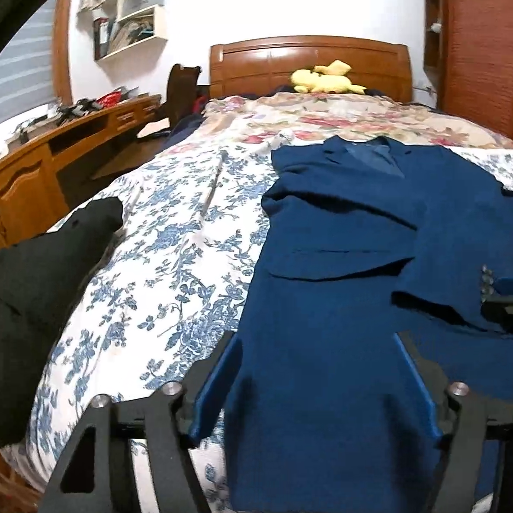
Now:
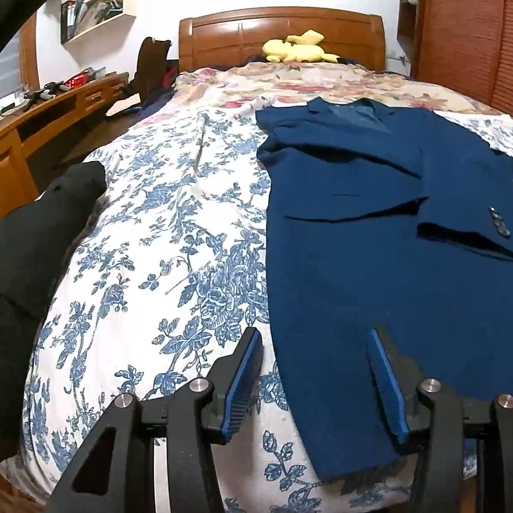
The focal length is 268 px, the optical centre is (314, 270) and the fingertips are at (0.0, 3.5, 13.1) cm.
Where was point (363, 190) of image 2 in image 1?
[352, 247]
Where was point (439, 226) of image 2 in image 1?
[413, 295]
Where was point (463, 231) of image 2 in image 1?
[437, 303]
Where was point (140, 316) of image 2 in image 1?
[134, 353]
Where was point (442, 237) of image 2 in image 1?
[415, 307]
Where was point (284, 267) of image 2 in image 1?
[255, 329]
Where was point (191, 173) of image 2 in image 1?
[197, 218]
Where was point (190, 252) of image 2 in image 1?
[183, 300]
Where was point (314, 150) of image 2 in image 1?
[315, 199]
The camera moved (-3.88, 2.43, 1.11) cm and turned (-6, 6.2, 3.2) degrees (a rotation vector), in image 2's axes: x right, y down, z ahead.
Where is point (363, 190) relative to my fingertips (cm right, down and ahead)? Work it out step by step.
Same point in image 1: (352, 247)
Lens distortion: small
Without the rotation = (352, 247) rotated by (6, -6.2, -3.2) degrees = (321, 217)
Disparity in x = 321 − 363 = -42 px
Pixels from centre = 321 − 314 = 7 px
Depth = (focal length × move right − pixels from centre × move ahead) / disparity = (268 × (-3.88) − 7 × 1.11) / (-42) = (-1039.84 − 7.77) / (-42) = -1047.61 / (-42) = 24.9 cm
Right of the camera ≈ 4.7 cm
Down from the camera ≈ -7.7 cm
Offset = (right, down, depth) − fingertips = (4.7, -7.7, 24.9) − (0.0, 3.5, 13.1) = (4.7, -11.2, 11.8) cm
Between the fingers? no
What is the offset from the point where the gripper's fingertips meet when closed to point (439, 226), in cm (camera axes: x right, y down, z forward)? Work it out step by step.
Same point in image 1: (413, 295)
Lens distortion: too large to triangulate
Depth by eye ≈ 18.5 cm
Right of the camera ≈ 9.4 cm
Down from the camera ≈ -3.3 cm
Offset = (right, down, depth) − fingertips = (9.4, -3.3, 18.5) − (0.0, 3.5, 13.1) = (9.4, -6.8, 5.4) cm
Between the fingers? no
